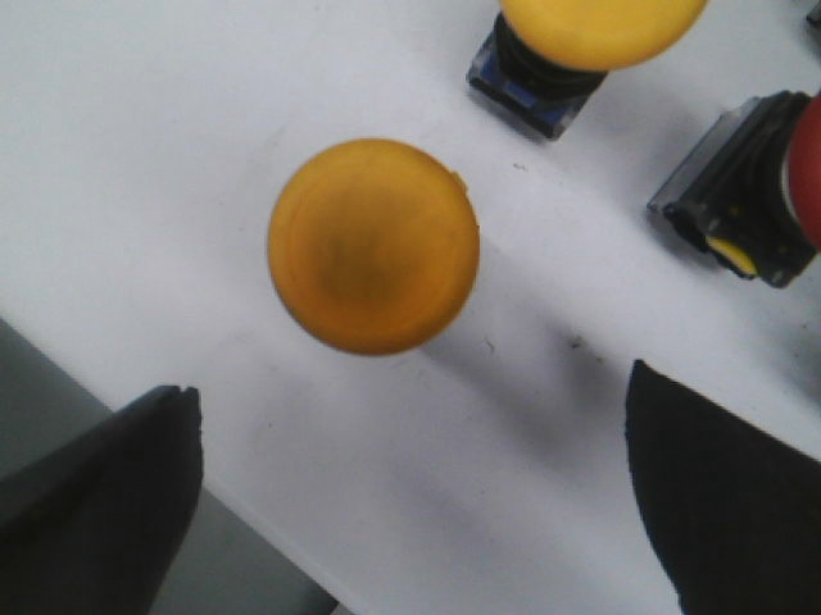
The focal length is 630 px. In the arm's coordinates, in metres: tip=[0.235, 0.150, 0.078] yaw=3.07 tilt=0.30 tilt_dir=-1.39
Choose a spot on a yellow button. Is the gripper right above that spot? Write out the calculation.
Yellow button: at (375, 233)
Spot straight below the gripper: (423, 375)
Error right in the picture: about -0.008 m
Error up in the picture: about 0.042 m
Picture right, in the arm's axes = (cos(yaw), sin(yaw)) = (cos(3.07), sin(3.07)) = (-0.997, 0.072)
Picture up, in the arm's axes = (-sin(yaw), cos(yaw)) = (-0.072, -0.997)
Move = error right * picture right + error up * picture up = -0.008 * (-0.997, 0.072) + 0.042 * (-0.072, -0.997) = (0.005, -0.042) m
Target = tip + move = (0.235, 0.150) + (0.005, -0.042) = (0.240, 0.108) m
Distance to move = sqrt(0.005^2 + (-0.042)^2) = 0.042 m
Lined up (within 0.02 m)? 0.042 >= 0.02, so no
